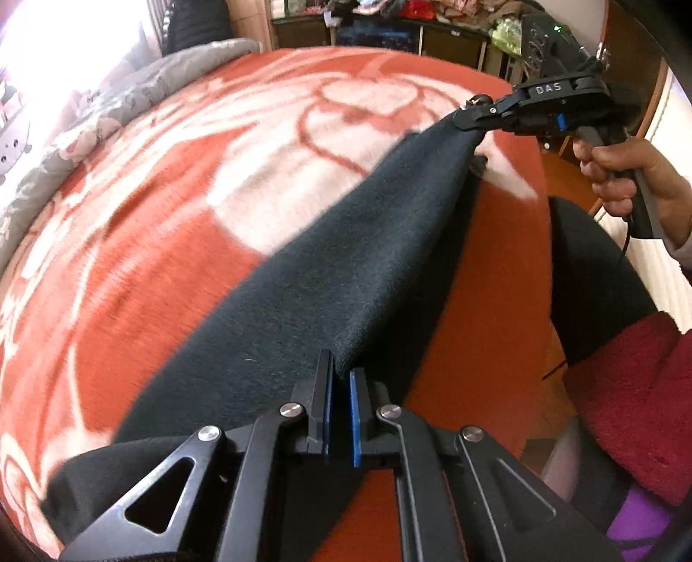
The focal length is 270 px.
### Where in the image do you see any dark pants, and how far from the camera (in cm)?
<346, 277>, 16.4 cm

